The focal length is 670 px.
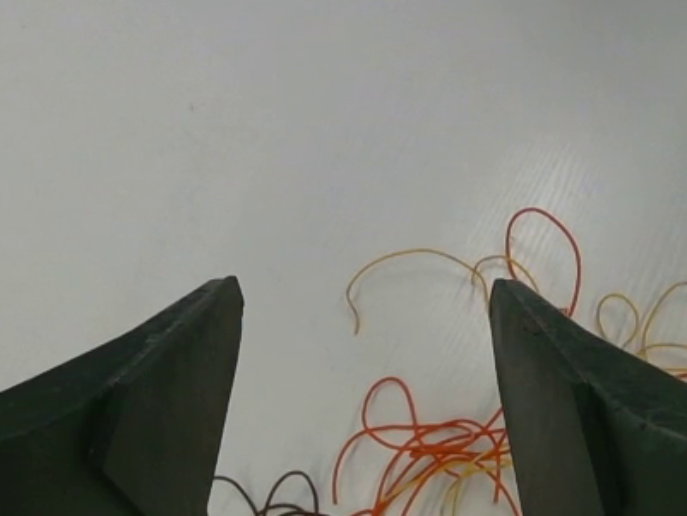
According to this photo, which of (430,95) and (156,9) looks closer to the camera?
(430,95)

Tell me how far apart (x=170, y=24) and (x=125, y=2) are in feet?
0.144

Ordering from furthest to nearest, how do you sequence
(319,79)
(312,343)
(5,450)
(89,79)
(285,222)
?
(89,79) > (319,79) > (285,222) > (312,343) > (5,450)

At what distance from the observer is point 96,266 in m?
0.404

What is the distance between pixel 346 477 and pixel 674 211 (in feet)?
0.719

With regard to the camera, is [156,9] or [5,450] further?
[156,9]

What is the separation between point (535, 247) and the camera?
355 millimetres

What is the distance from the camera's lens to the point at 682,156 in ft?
1.161

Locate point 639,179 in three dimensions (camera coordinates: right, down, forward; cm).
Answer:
(16.3, -4.3, 35.5)

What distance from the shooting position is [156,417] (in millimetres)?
98

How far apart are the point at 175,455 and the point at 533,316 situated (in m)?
0.062

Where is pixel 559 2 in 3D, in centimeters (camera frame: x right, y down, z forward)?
(13.5, -16.0, 40.2)

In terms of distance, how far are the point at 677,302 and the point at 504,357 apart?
247mm

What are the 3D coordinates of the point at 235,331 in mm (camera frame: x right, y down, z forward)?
(-22, 15, 144)

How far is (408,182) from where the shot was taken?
382 mm

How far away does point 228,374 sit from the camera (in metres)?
0.139

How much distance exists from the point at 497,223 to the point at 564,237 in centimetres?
3.6

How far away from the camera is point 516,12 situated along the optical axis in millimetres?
406

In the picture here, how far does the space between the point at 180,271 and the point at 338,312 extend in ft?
0.317

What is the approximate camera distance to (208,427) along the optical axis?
0.408 feet

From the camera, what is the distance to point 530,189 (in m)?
0.366

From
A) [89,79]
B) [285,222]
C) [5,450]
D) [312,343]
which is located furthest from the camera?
[89,79]

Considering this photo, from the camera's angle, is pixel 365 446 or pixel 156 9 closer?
pixel 365 446
